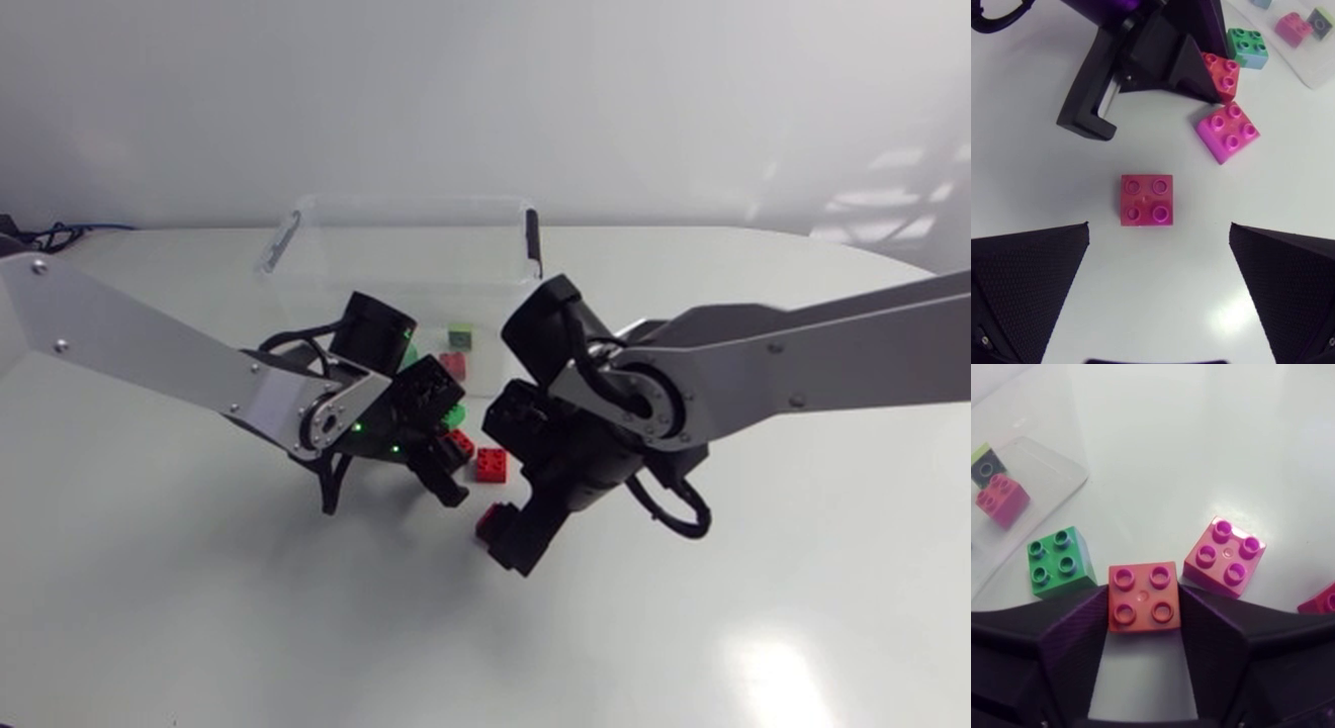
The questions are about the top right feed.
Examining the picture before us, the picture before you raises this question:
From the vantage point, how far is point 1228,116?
0.479 feet

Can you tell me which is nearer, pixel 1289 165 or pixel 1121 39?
pixel 1121 39

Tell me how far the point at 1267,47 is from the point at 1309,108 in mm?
73

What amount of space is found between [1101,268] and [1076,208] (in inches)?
1.79

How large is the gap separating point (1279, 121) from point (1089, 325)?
0.727 ft

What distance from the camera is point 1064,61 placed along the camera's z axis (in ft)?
0.574

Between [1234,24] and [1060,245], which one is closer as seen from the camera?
[1060,245]

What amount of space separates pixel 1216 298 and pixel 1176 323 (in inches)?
1.32

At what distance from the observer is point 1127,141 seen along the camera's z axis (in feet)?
0.536

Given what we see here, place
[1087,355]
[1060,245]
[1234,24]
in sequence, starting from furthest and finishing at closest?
[1234,24] > [1087,355] > [1060,245]

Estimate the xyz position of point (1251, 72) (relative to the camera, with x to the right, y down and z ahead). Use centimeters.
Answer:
(8.7, -9.7, 17.4)

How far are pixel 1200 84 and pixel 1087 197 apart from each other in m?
0.105

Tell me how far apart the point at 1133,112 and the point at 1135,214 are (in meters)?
0.078

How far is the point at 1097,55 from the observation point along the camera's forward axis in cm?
8.9

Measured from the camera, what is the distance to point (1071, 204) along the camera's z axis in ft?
0.514

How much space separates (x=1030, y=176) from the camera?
0.160 meters

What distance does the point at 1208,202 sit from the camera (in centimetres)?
15.7

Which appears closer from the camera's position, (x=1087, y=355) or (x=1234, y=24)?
(x=1087, y=355)

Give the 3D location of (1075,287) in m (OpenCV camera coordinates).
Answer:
(-0.056, 0.077, 0.148)

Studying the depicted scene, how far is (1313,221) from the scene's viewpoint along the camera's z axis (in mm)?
154

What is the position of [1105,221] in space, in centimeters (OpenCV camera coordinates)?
(-3.2, 2.7, 15.5)

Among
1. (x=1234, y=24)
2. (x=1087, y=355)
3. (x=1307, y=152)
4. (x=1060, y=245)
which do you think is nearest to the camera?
(x=1060, y=245)

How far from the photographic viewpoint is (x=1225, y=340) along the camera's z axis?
0.461 ft
